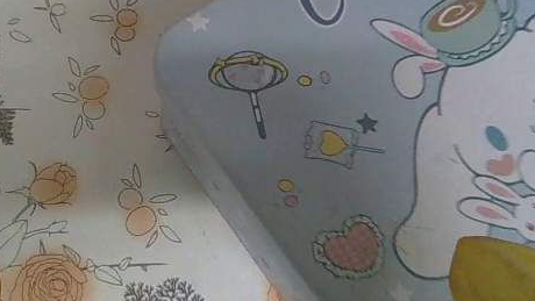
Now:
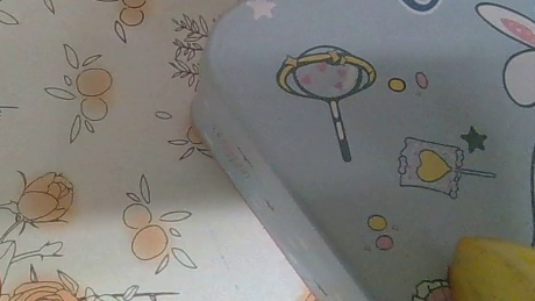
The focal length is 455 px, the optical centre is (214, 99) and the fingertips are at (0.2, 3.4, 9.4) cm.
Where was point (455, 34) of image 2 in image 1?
[353, 42]
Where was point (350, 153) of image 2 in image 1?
[265, 133]
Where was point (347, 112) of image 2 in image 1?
[264, 101]
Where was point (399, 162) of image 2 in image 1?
[305, 139]
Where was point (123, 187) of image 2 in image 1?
[118, 174]
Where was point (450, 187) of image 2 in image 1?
[347, 160]
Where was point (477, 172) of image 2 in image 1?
[369, 149]
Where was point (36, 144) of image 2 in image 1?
[45, 139]
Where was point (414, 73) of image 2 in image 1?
[319, 72]
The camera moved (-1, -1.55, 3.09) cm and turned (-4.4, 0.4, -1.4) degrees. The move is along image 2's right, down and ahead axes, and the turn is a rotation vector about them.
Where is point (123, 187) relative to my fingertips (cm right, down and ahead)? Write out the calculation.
In image 1: (118, 174)
Lens distortion: small
With the camera's turn undone = (118, 174) rotated by (4.4, -0.4, 1.4) degrees = (114, 136)
Parallax in y = 136 − 187 = -51 px
Pixels from centre = 136 − 99 = 37 px
Depth = (focal length × move down − pixels from centre × move ahead) / parallax = (455 × (-1.55) − 37 × 3.09) / (-51) = (-705.25 − 114.33) / (-51) = -819.58 / (-51) = 16.1 cm
Right of the camera = (x − centre x) × depth / focal length = (123 − 214) × 16.1 / 455 = -3.2 cm
Down from the camera = (y − centre y) × depth / focal length = (187 − 99) × 16.1 / 455 = 3.1 cm
From the fingertips = (right, down, depth) − fingertips = (-3.2, 3.1, 16.1) − (0.2, 3.4, 9.4) = (-3.4, -0.3, 6.7) cm
If I closed now, would that point be between the fingertips? no
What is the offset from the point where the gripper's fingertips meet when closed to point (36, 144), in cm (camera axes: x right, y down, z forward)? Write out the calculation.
In image 1: (45, 139)
Lens distortion: small
With the camera's turn undone = (45, 139) rotated by (4.4, -0.4, 1.4) degrees = (41, 100)
Parallax in y = 100 − 144 = -44 px
Pixels from centre = 100 − 99 = 1 px
Depth = (focal length × move down − pixels from centre × move ahead) / parallax = (455 × (-1.55) − 1 × 3.09) / (-44) = (-705.25 − 3.09) / (-44) = -708.34 / (-44) = 16.1 cm
Right of the camera = (x − centre x) × depth / focal length = (36 − 214) × 16.1 / 455 = -6.3 cm
Down from the camera = (y − centre y) × depth / focal length = (144 − 99) × 16.1 / 455 = 1.6 cm
From the fingertips = (right, down, depth) − fingertips = (-6.3, 1.6, 16.1) − (0.2, 3.4, 9.4) = (-6.5, -1.8, 6.7) cm
If I closed now, would that point be between the fingertips? no
